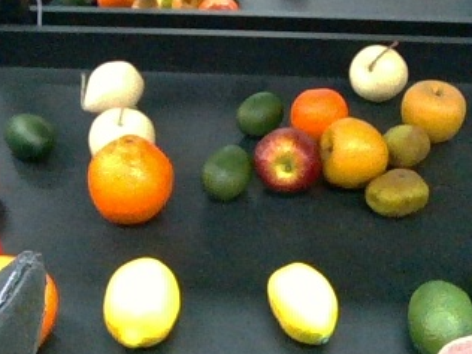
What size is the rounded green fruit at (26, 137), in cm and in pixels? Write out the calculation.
Actual size ≈ 6.6 cm
Edges: (5, 137), (56, 137)
Apparent size = 56 - 5 = 51 px
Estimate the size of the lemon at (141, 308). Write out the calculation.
Actual size ≈ 8.4 cm
Edges: (141, 257), (141, 347)
Apparent size = 347 - 257 = 90 px
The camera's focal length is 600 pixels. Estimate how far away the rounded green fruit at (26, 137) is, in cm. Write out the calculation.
Depth = focal length × actual size / apparent size = 600 × 6.6 / 51 = 77.6 cm
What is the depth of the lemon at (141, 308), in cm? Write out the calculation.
Depth = focal length × actual size / apparent size = 600 × 8.4 / 90 = 56.0 cm
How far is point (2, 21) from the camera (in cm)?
115.8
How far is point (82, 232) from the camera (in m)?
0.70
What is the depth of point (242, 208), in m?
0.72
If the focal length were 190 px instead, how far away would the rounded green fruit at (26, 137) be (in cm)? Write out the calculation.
Depth = focal length × actual size / apparent size = 190 × 6.6 / 51 = 24.6 cm
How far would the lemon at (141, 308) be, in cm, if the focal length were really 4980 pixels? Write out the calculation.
Depth = focal length × actual size / apparent size = 4980 × 8.4 / 90 = 464.8 cm
